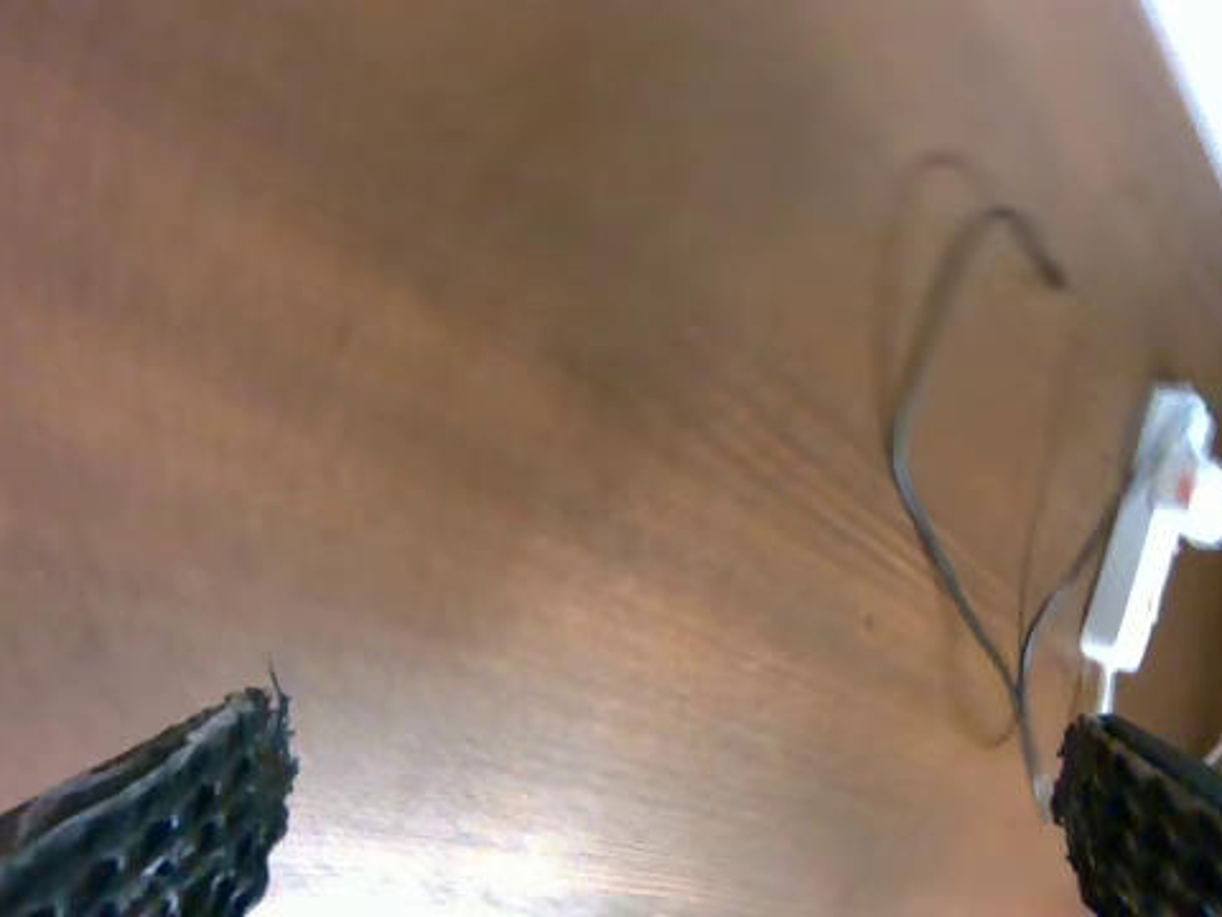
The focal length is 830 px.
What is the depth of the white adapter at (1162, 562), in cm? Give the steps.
True size ~ 20.4 cm
Edge pixels: (1129, 670), (1209, 409)
Size in the image = sqrt((1209 - 1129)**2 + (670 - 409)**2) = 273 px
Depth = focal length * true size / size in the image = 830 * 20.4 / 273 = 62.0 cm
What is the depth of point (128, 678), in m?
0.21
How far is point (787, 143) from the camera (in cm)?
34.2
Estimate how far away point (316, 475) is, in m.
0.23
